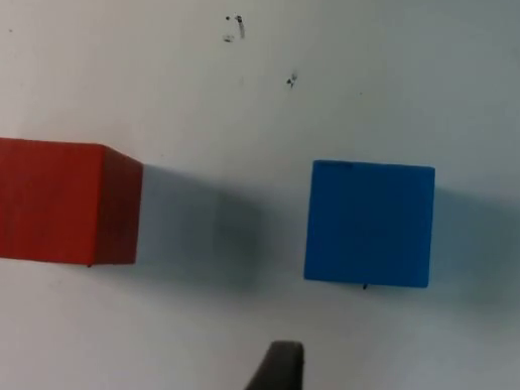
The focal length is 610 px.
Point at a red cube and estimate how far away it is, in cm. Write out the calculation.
Location: (66, 202)
Edges: (65, 263), (72, 142)
Size in the image = √((72 − 65)² + (263 − 142)²) = 121 px
True size ≈ 4.9 cm
Depth = focal length × true size ÷ size in the image = 610 × 4.9 ÷ 121 = 24.7 cm
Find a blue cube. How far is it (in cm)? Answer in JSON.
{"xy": [370, 223], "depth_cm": 24.6}
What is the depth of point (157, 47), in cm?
30.6
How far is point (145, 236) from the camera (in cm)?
30.0
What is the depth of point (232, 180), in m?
0.300
